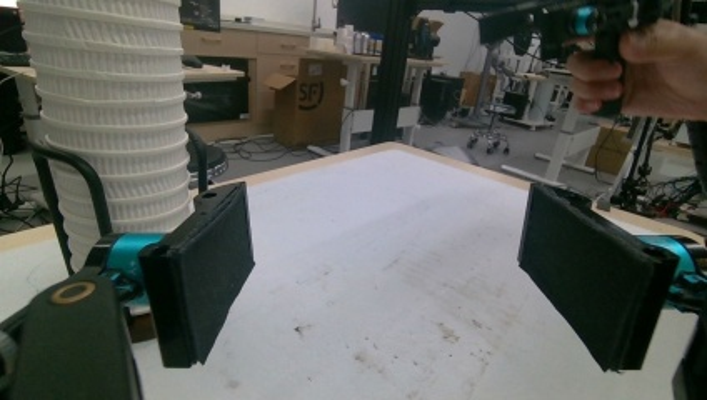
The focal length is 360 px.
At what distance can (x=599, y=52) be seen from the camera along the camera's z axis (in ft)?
0.944

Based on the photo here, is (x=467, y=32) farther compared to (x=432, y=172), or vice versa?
(x=467, y=32)

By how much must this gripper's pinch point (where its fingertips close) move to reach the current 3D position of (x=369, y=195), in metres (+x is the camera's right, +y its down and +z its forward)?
(0.012, -0.013, 0.400)

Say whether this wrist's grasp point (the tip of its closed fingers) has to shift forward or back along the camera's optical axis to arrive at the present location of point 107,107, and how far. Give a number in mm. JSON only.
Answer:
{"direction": "forward", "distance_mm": 79}

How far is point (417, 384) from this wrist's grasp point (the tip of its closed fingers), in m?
0.172

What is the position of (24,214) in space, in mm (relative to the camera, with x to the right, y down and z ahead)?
(-1385, 62, 1507)

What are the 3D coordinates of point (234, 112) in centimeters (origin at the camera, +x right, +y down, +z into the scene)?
(-93.5, -68.1, 282.4)

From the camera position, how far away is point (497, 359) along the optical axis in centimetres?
26.5

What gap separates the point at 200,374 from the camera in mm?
228

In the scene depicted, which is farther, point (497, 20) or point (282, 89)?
point (282, 89)

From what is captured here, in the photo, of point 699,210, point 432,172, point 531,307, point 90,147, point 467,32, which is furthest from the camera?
point 467,32

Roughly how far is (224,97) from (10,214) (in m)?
1.565

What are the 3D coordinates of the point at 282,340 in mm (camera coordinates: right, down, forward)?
(-51, 102, 260)

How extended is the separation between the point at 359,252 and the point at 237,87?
272.0cm

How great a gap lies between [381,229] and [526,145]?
3.717 m

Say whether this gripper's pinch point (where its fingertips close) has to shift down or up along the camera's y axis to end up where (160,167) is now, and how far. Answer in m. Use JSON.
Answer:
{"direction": "up", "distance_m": 0.027}

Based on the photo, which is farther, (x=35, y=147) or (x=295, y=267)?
(x=295, y=267)

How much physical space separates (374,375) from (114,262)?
0.206 metres

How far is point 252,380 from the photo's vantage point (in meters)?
0.227

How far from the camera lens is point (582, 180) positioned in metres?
2.805

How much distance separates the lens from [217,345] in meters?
0.249

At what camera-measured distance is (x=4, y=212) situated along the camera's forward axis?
4.822ft

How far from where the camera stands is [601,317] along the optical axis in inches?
2.64

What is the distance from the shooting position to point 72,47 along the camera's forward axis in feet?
0.588

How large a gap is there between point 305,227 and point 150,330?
195 millimetres

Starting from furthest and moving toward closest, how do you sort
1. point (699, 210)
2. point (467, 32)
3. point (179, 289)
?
1. point (467, 32)
2. point (699, 210)
3. point (179, 289)

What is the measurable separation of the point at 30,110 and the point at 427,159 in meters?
1.511
